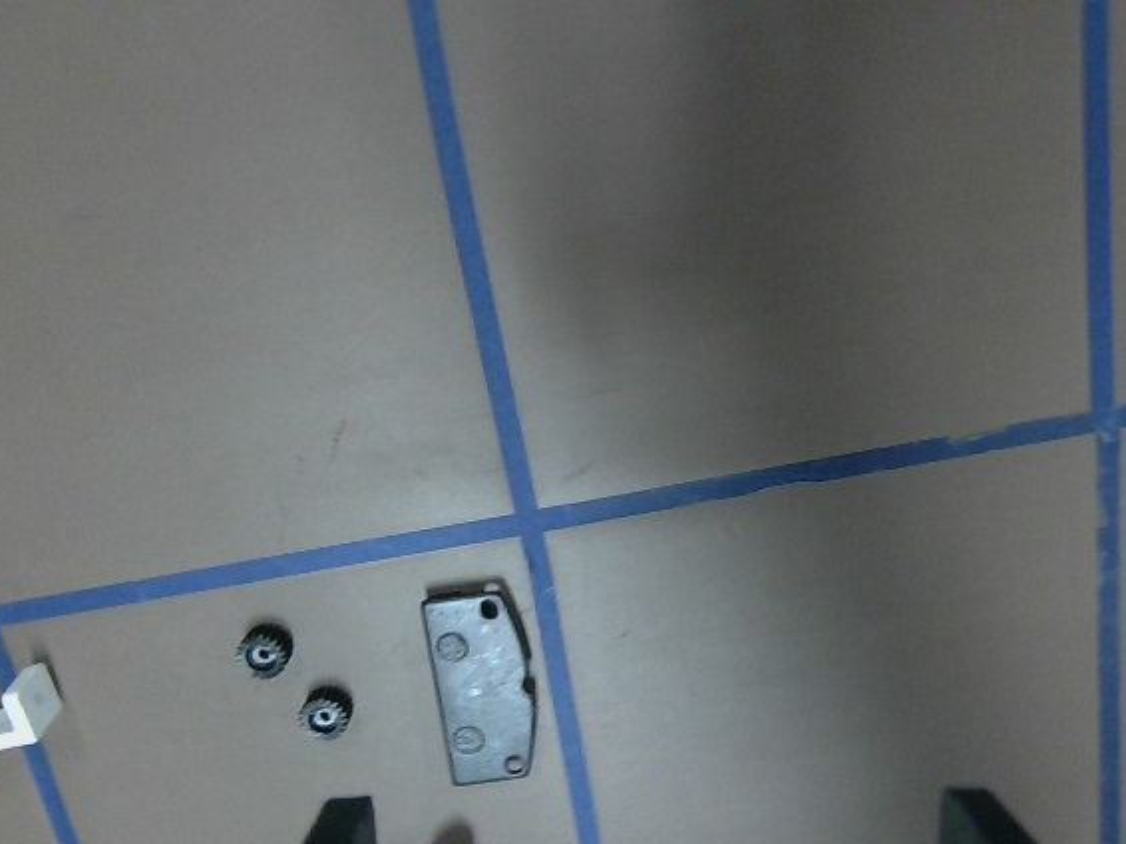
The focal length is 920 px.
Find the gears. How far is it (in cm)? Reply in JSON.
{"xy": [263, 647], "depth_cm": 39.8}
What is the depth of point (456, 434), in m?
0.38
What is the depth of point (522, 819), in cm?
43.1
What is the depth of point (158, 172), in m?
0.35
